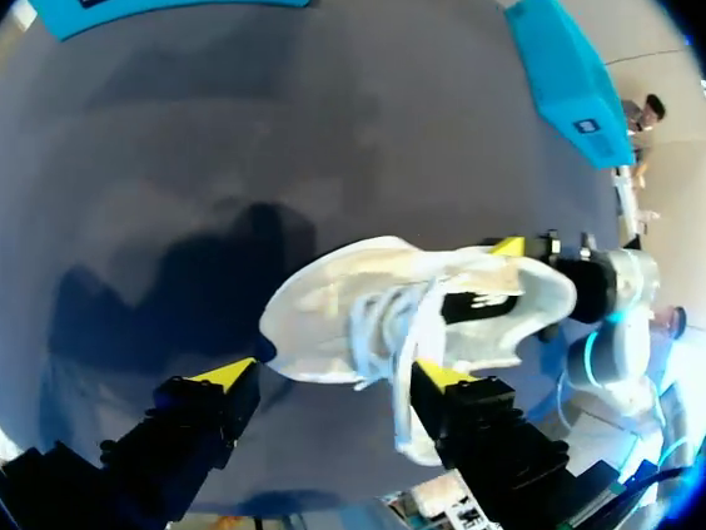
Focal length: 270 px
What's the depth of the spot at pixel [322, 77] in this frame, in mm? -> approx. 205 mm
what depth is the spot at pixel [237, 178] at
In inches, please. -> approx. 7.6 in
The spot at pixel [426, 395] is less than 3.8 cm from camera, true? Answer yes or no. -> no
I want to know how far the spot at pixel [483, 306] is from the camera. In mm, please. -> approx. 251 mm
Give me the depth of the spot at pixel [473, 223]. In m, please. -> approx. 0.282 m
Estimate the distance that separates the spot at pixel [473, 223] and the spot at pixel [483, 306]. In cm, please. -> approx. 9.5 cm
